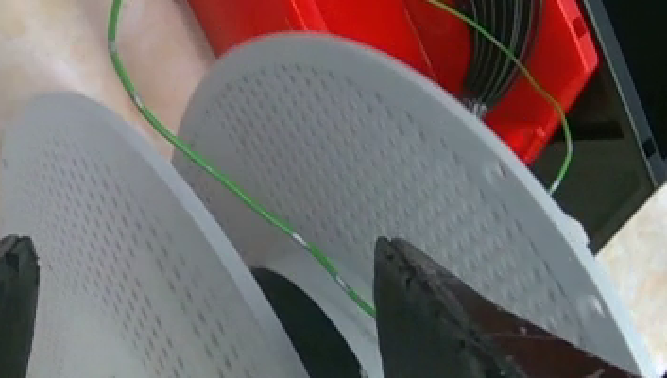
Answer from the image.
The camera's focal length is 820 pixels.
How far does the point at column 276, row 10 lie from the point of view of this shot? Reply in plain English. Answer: From the viewpoint of this photo, the point at column 276, row 10 is 26.5 centimetres away.
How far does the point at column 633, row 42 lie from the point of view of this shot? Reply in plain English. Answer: From the viewpoint of this photo, the point at column 633, row 42 is 44.9 centimetres away.
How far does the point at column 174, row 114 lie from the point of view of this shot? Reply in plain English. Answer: From the viewpoint of this photo, the point at column 174, row 114 is 31.3 centimetres away.
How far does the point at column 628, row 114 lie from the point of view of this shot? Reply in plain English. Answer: From the viewpoint of this photo, the point at column 628, row 114 is 34.3 centimetres away.
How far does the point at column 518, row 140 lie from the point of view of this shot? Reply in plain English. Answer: From the viewpoint of this photo, the point at column 518, row 140 is 35.9 centimetres away.
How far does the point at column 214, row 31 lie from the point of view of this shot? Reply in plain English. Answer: From the viewpoint of this photo, the point at column 214, row 31 is 31.1 centimetres away.
